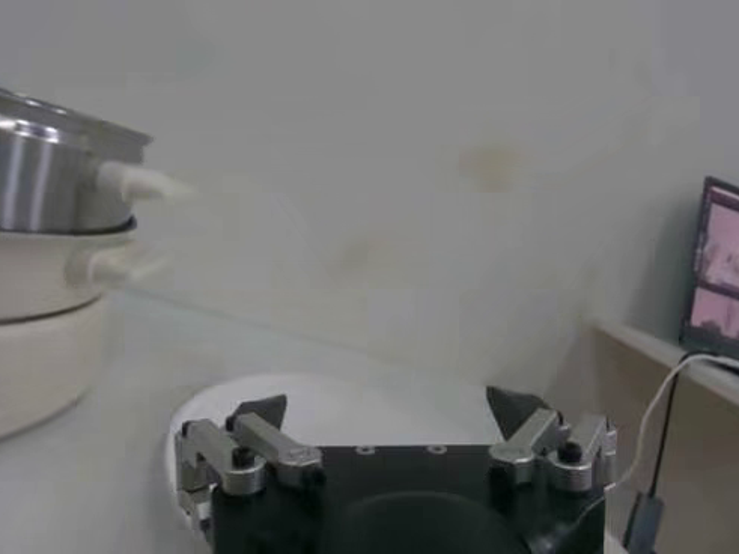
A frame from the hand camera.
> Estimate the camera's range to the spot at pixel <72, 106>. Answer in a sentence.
It's 652 millimeters away.
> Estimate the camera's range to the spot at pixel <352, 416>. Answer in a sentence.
It's 506 millimeters away.
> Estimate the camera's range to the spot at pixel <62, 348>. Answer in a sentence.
It's 345 millimeters away.
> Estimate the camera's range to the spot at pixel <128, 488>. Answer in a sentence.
It's 328 millimeters away.
